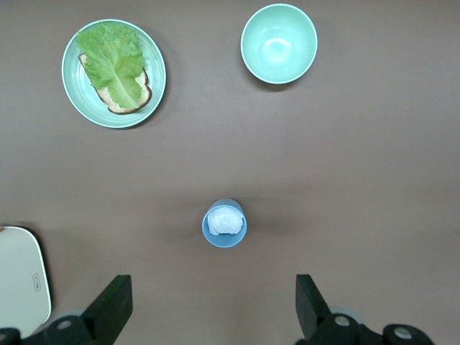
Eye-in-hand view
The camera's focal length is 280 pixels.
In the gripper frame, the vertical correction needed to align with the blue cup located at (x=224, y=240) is 9.0 centimeters down.
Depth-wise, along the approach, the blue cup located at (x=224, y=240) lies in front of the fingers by 35.1 centimeters.
